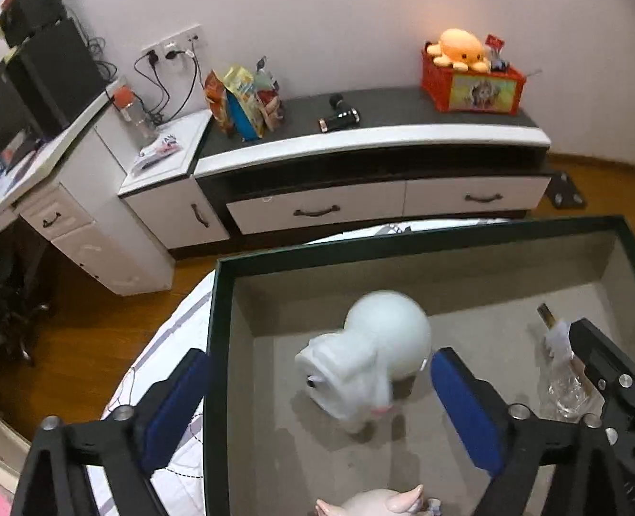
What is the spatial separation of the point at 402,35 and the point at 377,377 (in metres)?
1.082

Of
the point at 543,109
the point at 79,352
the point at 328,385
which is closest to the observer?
the point at 328,385

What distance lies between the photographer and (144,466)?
0.169 ft

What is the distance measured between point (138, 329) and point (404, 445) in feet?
3.938

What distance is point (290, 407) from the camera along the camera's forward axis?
0.504 ft

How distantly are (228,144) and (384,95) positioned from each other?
0.559m

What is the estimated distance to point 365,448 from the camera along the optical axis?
13.5 centimetres

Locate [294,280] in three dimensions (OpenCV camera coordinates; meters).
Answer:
(-0.013, 0.013, 0.164)

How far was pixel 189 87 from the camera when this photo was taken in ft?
2.892

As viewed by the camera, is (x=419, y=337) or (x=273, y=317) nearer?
(x=419, y=337)

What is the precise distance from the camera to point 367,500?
91 mm

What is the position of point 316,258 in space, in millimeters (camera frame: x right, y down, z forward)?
(-1, 0, 153)

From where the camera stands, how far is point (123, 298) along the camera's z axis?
111.8 centimetres

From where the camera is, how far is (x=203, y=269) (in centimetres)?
113.8

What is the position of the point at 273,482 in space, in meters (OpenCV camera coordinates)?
(-0.025, 0.126, 0.129)

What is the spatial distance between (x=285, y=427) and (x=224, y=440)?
1.75 inches

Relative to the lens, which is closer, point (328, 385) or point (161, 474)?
point (328, 385)

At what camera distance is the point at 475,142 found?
735 millimetres

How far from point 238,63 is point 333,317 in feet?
3.341

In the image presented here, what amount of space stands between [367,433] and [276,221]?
91.3 centimetres

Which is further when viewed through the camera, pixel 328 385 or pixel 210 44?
pixel 210 44

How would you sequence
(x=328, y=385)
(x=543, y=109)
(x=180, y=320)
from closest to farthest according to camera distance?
(x=328, y=385), (x=180, y=320), (x=543, y=109)

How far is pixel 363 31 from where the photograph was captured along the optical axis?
76.6 centimetres
